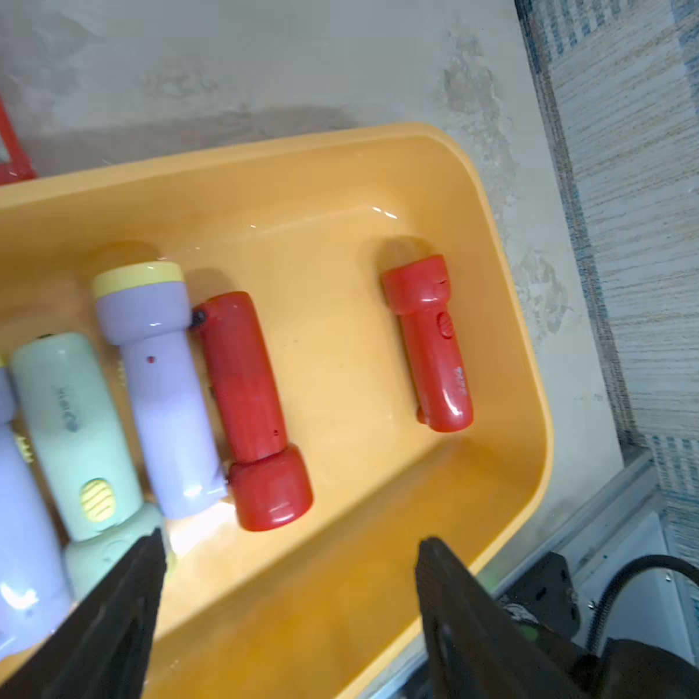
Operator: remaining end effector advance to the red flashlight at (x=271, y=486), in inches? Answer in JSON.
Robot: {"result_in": 3.5}
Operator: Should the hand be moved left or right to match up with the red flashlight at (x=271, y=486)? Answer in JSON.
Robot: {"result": "left"}
